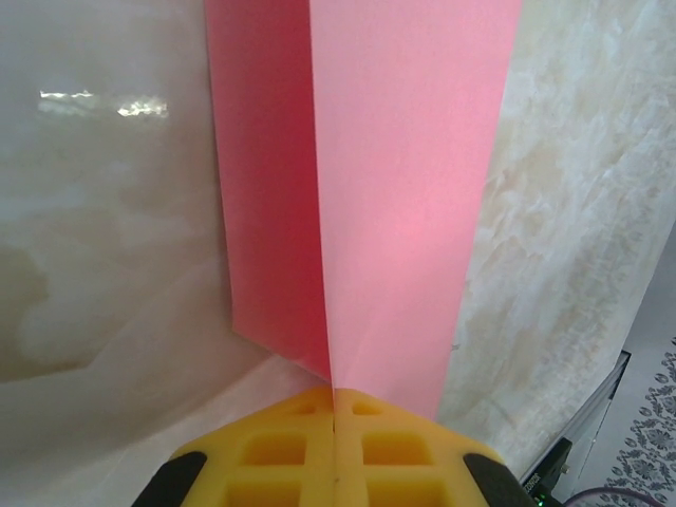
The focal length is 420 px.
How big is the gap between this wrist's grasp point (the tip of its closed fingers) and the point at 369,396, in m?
0.013

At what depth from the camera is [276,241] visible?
0.266ft

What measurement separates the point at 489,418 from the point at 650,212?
244mm

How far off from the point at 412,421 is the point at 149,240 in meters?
0.057

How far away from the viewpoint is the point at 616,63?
0.188 m

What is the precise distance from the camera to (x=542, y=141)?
0.539 feet

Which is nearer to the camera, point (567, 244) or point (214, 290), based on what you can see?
point (214, 290)

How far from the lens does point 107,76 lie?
62 millimetres

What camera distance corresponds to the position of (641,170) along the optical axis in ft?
0.926

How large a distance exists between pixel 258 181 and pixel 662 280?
62.8cm

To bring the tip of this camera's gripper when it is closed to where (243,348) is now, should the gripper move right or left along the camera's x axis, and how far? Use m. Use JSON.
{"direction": "left", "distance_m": 0.021}

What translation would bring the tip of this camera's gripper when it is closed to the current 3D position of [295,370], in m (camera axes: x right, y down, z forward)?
(-0.011, -0.004, 0.019)

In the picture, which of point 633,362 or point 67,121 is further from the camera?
point 633,362

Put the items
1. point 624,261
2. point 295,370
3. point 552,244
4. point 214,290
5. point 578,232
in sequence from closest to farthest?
1. point 214,290
2. point 295,370
3. point 552,244
4. point 578,232
5. point 624,261

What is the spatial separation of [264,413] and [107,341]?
0.032 m

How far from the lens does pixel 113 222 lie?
0.228ft

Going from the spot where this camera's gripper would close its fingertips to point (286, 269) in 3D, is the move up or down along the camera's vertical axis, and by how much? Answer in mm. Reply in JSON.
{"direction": "up", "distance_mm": 32}

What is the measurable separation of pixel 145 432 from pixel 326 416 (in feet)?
0.137

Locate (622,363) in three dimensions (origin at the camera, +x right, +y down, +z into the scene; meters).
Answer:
(0.404, 0.148, 0.569)

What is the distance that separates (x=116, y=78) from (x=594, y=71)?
190 mm

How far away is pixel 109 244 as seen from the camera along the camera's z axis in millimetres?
70

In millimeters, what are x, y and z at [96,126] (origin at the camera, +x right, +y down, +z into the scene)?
(-36, -20, 63)

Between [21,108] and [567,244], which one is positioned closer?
[21,108]

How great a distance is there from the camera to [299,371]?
0.114m

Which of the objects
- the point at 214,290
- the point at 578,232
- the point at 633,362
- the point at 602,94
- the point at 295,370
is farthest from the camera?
the point at 633,362

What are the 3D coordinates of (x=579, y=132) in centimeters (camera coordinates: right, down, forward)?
(11.3, -5.7, 18.7)

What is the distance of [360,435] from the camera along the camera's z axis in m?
0.069
